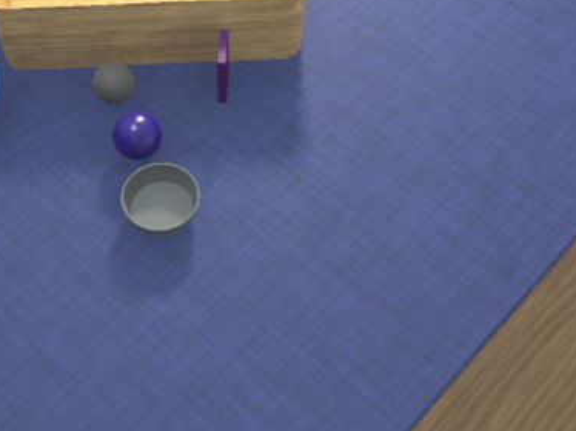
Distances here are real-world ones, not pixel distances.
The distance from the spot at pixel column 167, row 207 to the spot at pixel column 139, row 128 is 0.066 m.
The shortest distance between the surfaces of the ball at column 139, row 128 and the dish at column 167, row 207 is 0.014 m.
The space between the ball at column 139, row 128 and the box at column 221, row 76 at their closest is 0.061 m.
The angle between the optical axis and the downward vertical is 29 degrees.
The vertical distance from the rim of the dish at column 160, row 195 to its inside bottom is 0.020 m.
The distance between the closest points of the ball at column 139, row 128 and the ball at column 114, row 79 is 0.023 m.
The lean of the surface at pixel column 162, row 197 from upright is 90 degrees.
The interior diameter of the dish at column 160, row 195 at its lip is 0.058 m.
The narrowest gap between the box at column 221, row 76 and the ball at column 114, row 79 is 0.071 m.
